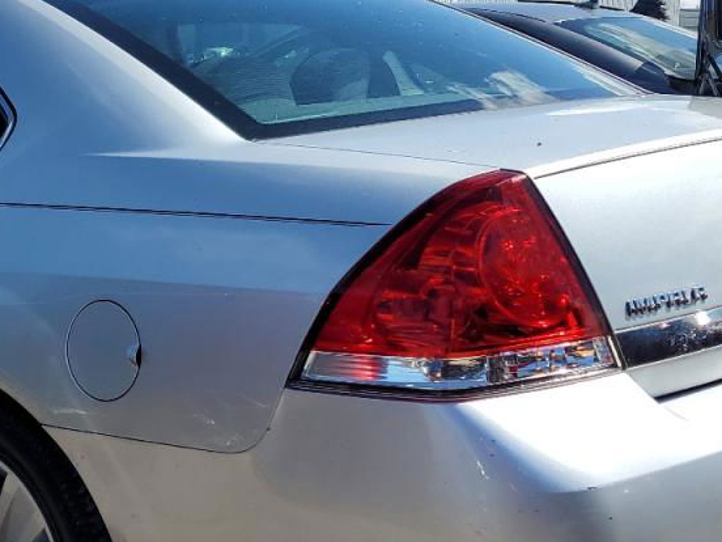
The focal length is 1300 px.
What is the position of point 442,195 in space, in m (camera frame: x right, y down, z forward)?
(0.12, -0.11, 1.99)

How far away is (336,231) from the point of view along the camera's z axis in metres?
2.01

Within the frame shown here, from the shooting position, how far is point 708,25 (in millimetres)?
6104

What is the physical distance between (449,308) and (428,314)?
32 mm

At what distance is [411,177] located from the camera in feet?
6.70

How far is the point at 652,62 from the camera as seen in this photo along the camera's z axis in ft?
26.5

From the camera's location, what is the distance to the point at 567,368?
6.45 feet

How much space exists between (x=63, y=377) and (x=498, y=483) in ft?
2.67

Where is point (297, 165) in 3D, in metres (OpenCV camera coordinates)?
(-0.10, -0.17, 2.14)

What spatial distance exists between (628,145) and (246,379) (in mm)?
724

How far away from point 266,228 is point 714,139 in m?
0.78

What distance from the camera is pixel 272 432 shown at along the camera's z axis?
2.00 meters

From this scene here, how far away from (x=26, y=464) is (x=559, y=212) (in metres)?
1.05

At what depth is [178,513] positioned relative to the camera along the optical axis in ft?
6.98

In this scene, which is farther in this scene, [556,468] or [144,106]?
[144,106]

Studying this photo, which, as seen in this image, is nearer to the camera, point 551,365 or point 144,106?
point 551,365

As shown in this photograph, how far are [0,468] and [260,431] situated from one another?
711mm

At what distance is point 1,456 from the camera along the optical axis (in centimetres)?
239

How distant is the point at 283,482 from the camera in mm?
1999

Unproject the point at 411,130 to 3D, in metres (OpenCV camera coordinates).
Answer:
(0.09, -0.25, 2.38)
